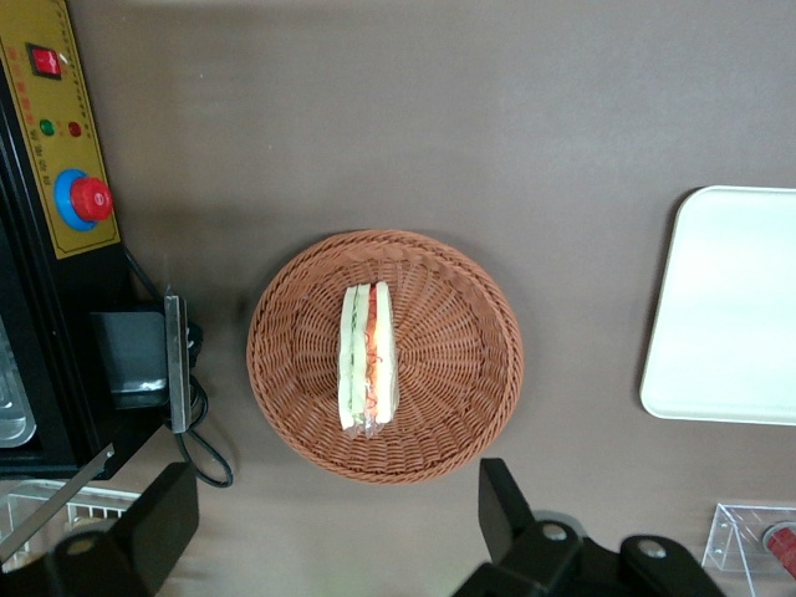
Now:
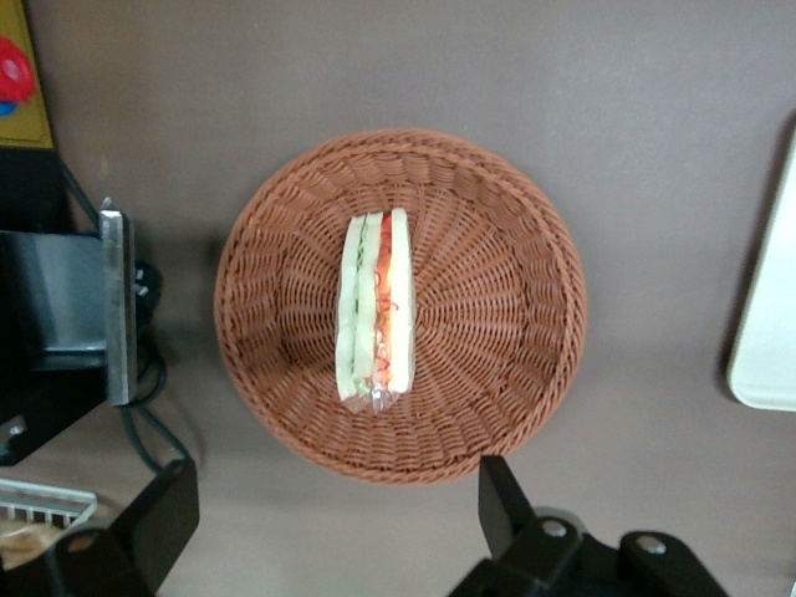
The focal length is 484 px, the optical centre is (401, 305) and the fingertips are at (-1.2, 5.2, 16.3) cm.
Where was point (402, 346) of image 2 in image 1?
[385, 388]
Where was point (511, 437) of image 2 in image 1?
[473, 446]
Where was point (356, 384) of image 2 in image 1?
[353, 418]
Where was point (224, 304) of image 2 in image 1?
[254, 355]
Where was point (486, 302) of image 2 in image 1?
[451, 346]
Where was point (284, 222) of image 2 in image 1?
[296, 292]
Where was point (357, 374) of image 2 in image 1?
[354, 411]
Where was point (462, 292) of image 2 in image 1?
[432, 339]
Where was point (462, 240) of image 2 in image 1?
[430, 302]
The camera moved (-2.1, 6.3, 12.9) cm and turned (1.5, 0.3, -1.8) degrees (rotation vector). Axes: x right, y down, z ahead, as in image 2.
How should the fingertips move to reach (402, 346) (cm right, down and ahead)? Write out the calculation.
In image 1: (385, 388)
Lens distortion: small
Corrected for the turn = (385, 388) rotated by (-1.5, -0.3, 1.8) degrees = (380, 401)
Parallax in y = 401 - 346 = 55 px
Pixels from centre = 401 - 305 = 96 px
Depth = (focal length * move down - pixels from centre * move ahead) / parallax = (484 * 6.3 - 96 * 12.9) / 55 = (3049.2 - 1238.4) / 55 = 1810.8 / 55 = 32.9 cm
Right of the camera = (x - centre x) * depth / focal length = (402 - 401) * 32.9 / 484 = 0.1 cm
Down from the camera = (y - centre y) * depth / focal length = (346 - 305) * 32.9 / 484 = 2.8 cm
Offset = (right, down, depth) - fingertips = (0.1, 2.8, 32.9) - (-1.2, 5.2, 16.3) = (1.3, -2.4, 16.6) cm
Would the fingertips close on that exact spot? no
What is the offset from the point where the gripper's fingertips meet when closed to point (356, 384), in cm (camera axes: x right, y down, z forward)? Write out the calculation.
In image 1: (353, 418)
Lens distortion: small
Corrected for the turn = (353, 418) rotated by (-1.5, -0.3, 1.8) degrees = (346, 430)
Parallax in y = 430 - 384 = 46 px
Pixels from centre = 430 - 305 = 125 px
Depth = (focal length * move down - pixels from centre * move ahead) / parallax = (484 * 6.3 - 125 * 12.9) / 46 = (3049.2 - 1612.5) / 46 = 1436.7 / 46 = 31.2 cm
Right of the camera = (x - centre x) * depth / focal length = (356 - 401) * 31.2 / 484 = -2.9 cm
Down from the camera = (y - centre y) * depth / focal length = (384 - 305) * 31.2 / 484 = 5.1 cm
Offset = (right, down, depth) - fingertips = (-2.9, 5.1, 31.2) - (-1.2, 5.2, 16.3) = (-1.7, -0.1, 14.9) cm
Would the fingertips close on that exact spot? no
